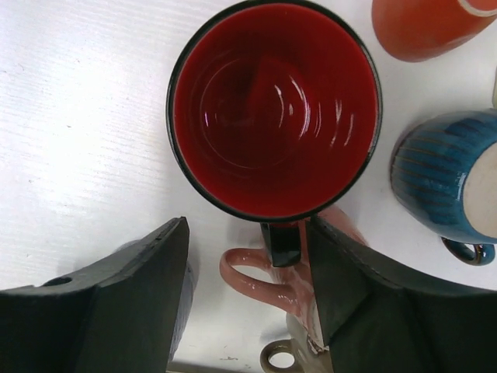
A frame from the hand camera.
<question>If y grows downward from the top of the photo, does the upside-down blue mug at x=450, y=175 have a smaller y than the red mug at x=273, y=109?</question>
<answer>No</answer>
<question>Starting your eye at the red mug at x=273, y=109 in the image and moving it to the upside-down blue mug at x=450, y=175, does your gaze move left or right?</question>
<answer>Right</answer>
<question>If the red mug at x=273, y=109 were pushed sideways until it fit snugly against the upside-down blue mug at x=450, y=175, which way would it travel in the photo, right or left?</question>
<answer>Right</answer>
